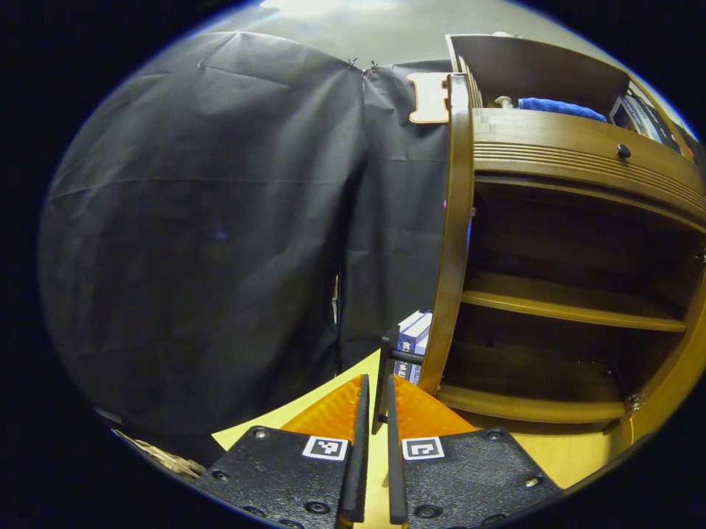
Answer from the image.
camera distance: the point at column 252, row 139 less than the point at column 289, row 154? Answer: yes
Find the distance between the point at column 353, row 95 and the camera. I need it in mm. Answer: 651
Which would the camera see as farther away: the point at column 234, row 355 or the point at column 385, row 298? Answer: point at column 385, row 298
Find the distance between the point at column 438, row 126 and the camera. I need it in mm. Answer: 667
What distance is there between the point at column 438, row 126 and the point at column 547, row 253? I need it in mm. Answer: 610
